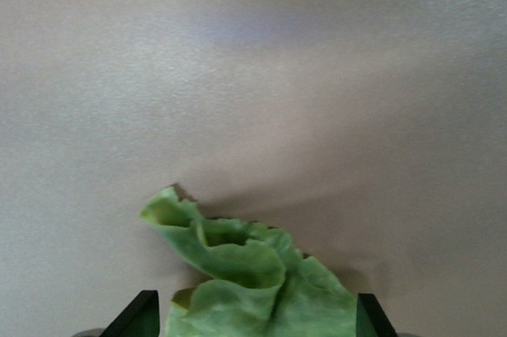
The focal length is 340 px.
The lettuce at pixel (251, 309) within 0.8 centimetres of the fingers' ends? No.
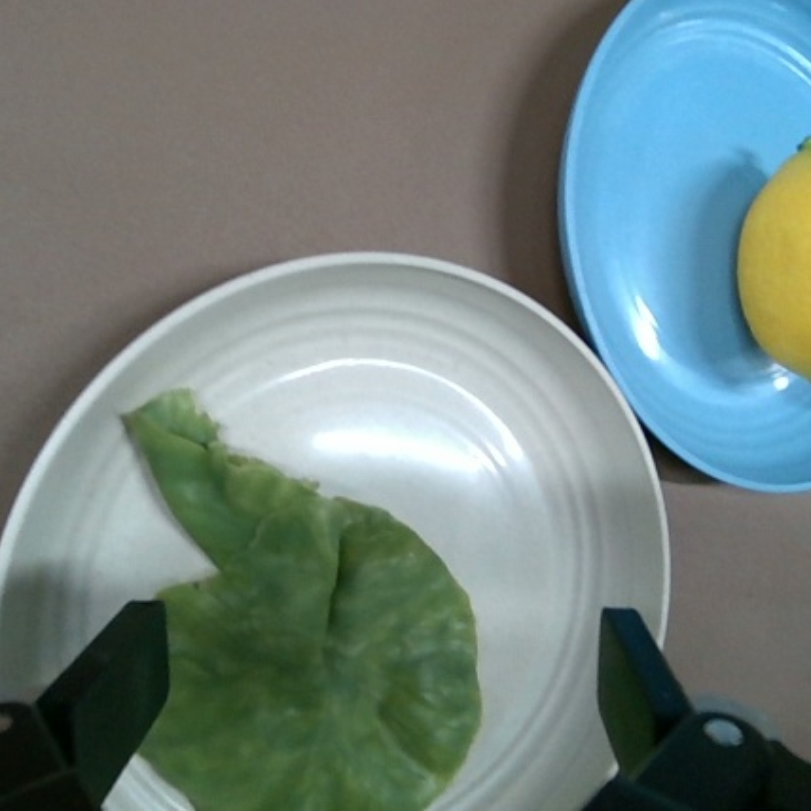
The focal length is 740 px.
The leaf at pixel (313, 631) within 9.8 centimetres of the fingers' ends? Yes.
